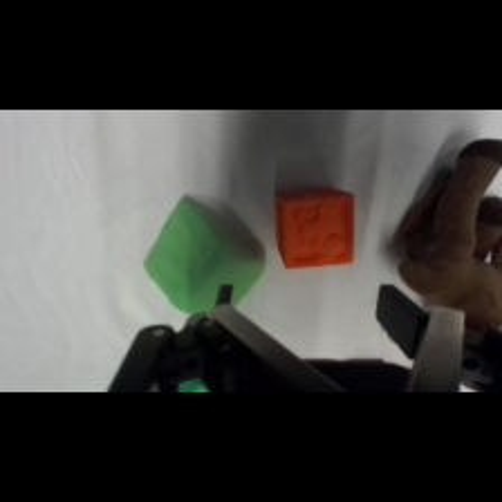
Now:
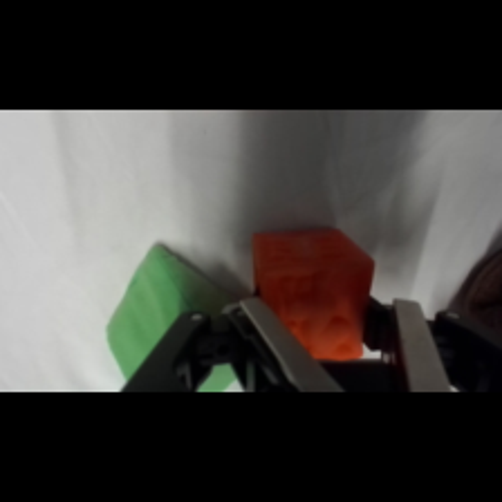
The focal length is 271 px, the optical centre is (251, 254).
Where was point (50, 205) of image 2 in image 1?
[109, 167]
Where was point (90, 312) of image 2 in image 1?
[132, 251]
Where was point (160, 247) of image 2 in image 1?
[187, 198]
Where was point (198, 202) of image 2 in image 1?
[214, 164]
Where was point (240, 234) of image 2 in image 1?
[244, 187]
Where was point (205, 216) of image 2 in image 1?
[219, 174]
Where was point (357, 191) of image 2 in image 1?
[323, 155]
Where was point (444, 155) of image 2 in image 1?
[379, 130]
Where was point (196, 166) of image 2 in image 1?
[213, 139]
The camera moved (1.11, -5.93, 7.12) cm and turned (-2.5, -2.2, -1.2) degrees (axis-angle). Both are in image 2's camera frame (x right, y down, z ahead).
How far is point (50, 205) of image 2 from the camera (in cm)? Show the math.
In image 1: (109, 167)
Lens distortion: small
With the camera's turn undone = (109, 167) rotated by (2.5, 2.2, 1.2) degrees = (122, 153)
Shift in x = 122 - 50 = 72 px
Pixels from centre = 122 - 251 = -129 px
Depth = (focal length * move right - pixels from centre * move ahead) / shift = (271 * 1.11 - (-129) * 7.12) / 72 = (300.81 - (-918.48)) / 72 = 1219.29 / 72 = 16.9 cm
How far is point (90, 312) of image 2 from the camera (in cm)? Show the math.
In image 1: (132, 251)
Lens distortion: small
With the camera's turn undone = (132, 251) rotated by (2.5, 2.2, 1.2) degrees = (144, 237)
Shift in y = 237 - 312 = -75 px
Pixels from centre = 237 - 254 = -17 px
Depth = (focal length * move down - pixels from centre * move ahead) / shift = (271 * (-5.93) - (-17) * 7.12) / (-75) = (-1607.03 - (-121.04)) / (-75) = -1485.99 / (-75) = 19.8 cm
